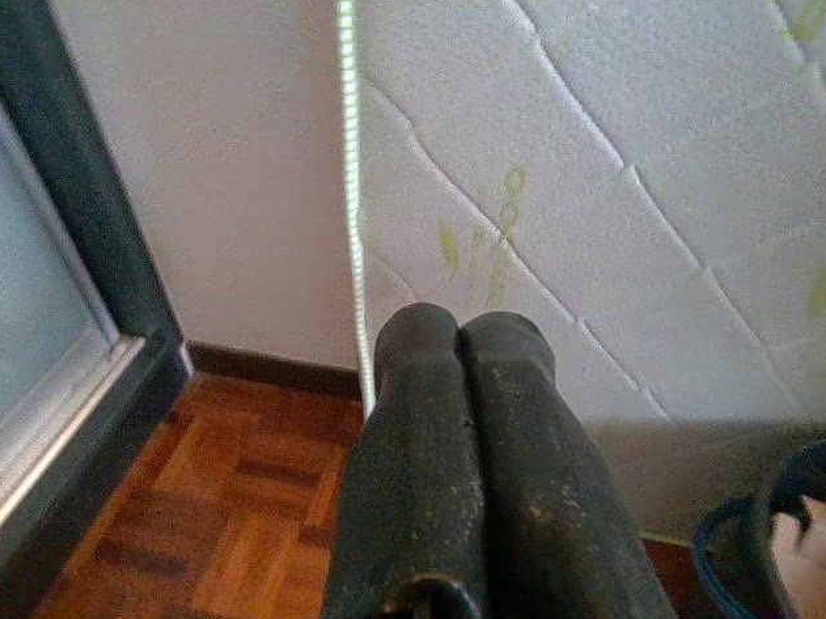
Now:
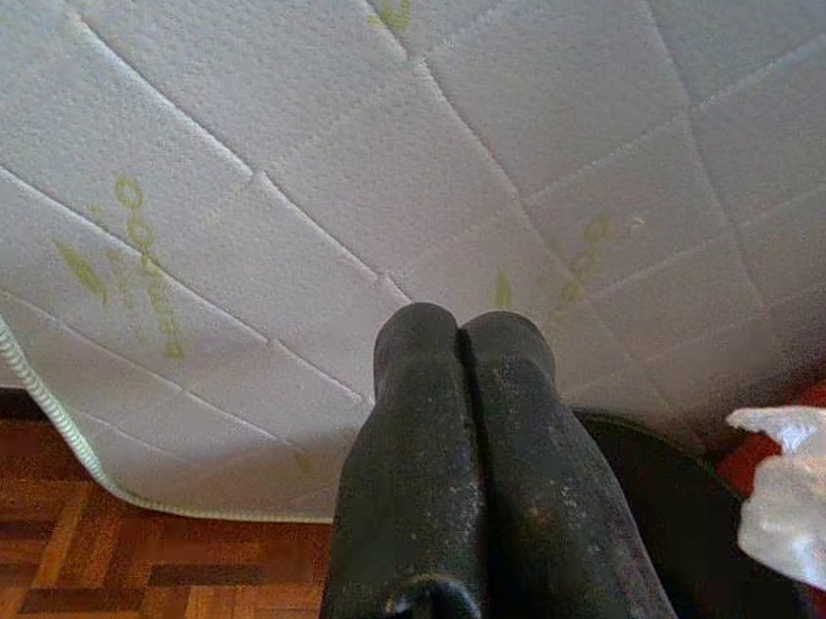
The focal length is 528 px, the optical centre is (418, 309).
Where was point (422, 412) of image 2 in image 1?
on the gripper
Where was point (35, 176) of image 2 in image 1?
[451, 164]
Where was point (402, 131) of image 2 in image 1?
[774, 130]
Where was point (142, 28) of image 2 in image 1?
[584, 47]
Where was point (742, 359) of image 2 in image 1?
out of view
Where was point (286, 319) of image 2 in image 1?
[598, 302]
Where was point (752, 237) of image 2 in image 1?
out of view
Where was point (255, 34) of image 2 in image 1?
[673, 49]
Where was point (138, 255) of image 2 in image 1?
[498, 234]
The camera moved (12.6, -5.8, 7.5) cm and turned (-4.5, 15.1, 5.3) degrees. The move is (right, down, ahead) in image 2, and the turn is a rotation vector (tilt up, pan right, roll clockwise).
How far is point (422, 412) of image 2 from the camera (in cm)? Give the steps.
Match in image 1: it moves with the camera, so can't triangulate
Depth by eye ≈ 6.3 cm
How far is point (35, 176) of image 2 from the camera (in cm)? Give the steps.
Match in image 1: (451, 164)
Lens distortion: small
Corrected for the turn = (451, 164) rotated by (4.5, -15.1, -5.3) degrees = (293, 118)
Shift in x = 293 − 35 = 258 px
Pixels from centre = 293 − 418 = -125 px
Depth = (focal length × move right − pixels from centre × move ahead) ÷ shift = (528 × 12.6 − (-125) × 7.5) ÷ 258 = (6652.8 − (-937.5)) ÷ 258 = 7590.3 ÷ 258 = 29.4 cm
